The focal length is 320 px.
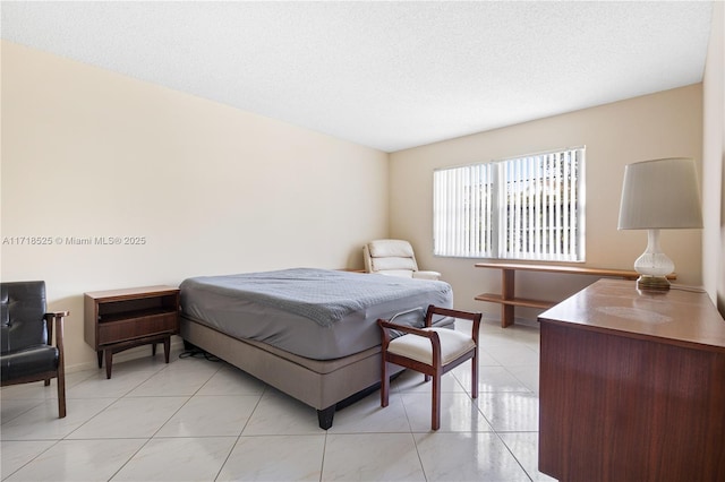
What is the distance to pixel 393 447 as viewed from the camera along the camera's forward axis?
5.88ft

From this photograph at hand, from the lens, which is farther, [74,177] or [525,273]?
[525,273]

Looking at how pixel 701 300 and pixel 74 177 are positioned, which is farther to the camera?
pixel 74 177

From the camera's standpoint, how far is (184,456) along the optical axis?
1.72 meters

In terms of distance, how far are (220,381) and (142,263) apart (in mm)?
1476

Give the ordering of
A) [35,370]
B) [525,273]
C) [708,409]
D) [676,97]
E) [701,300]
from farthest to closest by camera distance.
1. [525,273]
2. [676,97]
3. [35,370]
4. [701,300]
5. [708,409]

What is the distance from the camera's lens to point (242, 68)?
2891mm

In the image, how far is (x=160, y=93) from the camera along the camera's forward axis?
3.26m

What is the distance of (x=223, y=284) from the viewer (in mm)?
2916

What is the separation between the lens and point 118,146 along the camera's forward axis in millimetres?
3018

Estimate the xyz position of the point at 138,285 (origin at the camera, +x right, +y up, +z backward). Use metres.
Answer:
(-2.19, -0.44, -3.13)

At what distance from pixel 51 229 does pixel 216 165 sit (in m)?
1.57

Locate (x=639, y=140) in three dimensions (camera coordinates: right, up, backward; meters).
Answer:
(2.98, 1.08, -3.44)

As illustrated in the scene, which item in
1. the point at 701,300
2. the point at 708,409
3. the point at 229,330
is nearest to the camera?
the point at 708,409

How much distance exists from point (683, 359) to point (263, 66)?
3.28 metres

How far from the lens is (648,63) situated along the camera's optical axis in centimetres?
278

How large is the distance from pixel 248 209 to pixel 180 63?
1653 millimetres

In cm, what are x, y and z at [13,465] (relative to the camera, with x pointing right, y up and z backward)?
(-179, -115, -164)

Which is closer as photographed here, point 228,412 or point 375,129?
point 228,412

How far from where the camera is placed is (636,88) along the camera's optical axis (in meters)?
3.25

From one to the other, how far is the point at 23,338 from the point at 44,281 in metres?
0.57

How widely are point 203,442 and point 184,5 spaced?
8.95ft

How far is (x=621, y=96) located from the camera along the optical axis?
135 inches
